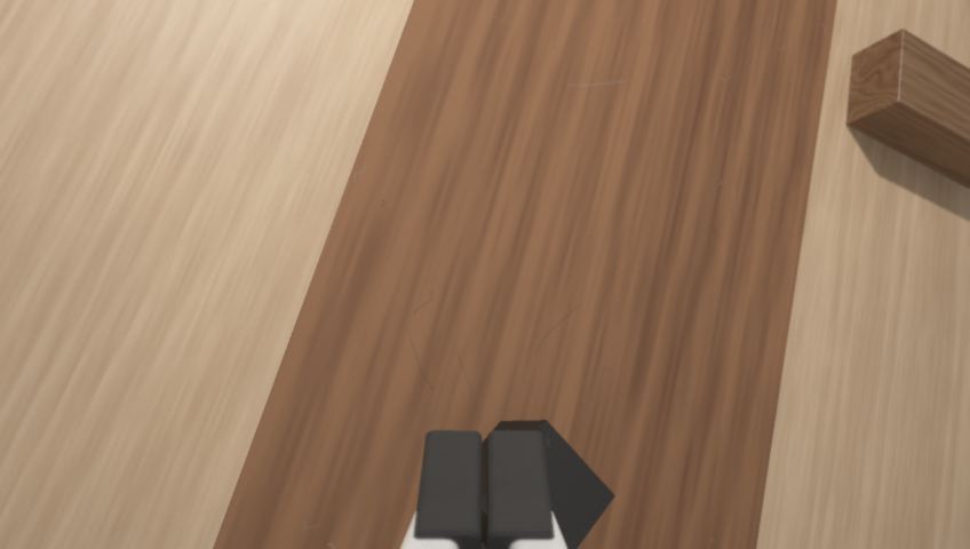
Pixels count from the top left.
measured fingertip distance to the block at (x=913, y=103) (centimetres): 32.4
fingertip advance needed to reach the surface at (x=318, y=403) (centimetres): 9.9
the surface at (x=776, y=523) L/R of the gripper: right
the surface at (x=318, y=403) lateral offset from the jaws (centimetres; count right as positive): -5.5
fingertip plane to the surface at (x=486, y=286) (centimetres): 14.4
